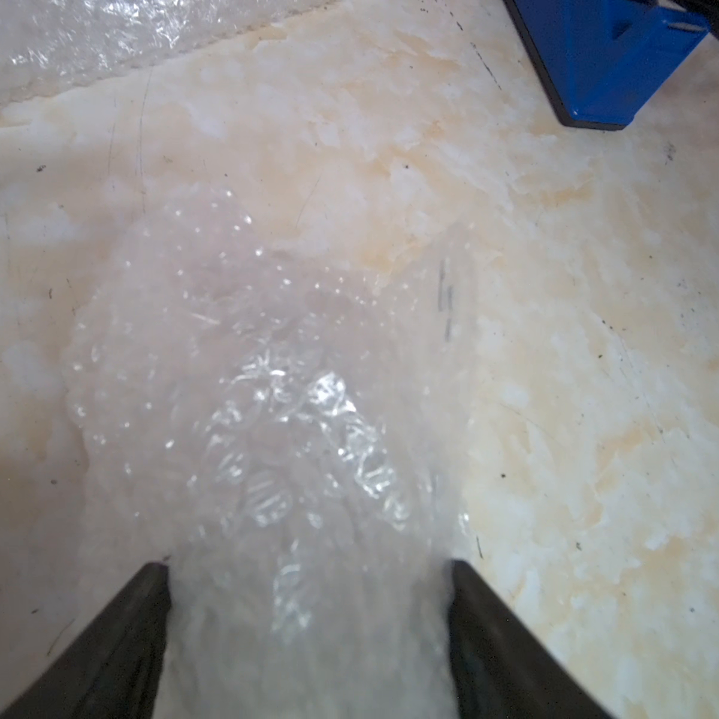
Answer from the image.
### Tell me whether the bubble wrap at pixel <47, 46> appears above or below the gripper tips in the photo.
above

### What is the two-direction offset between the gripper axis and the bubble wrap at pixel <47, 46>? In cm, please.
10.5 cm left and 12.0 cm up

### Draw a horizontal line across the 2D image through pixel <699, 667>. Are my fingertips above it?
yes

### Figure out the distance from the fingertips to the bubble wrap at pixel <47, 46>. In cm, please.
21.2 cm

